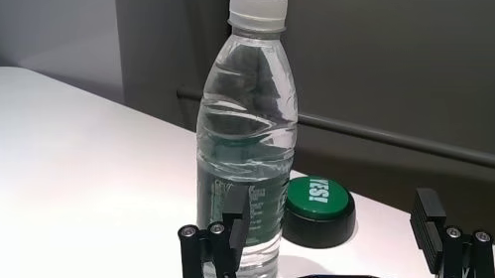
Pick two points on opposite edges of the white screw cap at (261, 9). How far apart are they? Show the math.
Real span ≈ 2.9 cm
Edges: (229, 5), (286, 13)
Span in the image = √((286 - 229)² + (13 - 5)²) = 58 px
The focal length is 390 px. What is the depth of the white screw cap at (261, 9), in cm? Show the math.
Distance from the camera = focal length × real span / span in the image = 390 × 2.9 / 58 = 19.5 cm
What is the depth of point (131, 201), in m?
0.390
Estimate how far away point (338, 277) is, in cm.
11.2
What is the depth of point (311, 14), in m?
0.843
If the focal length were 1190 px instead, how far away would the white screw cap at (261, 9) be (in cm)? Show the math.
Distance from the camera = focal length × real span / span in the image = 1190 × 2.9 / 58 = 59.5 cm
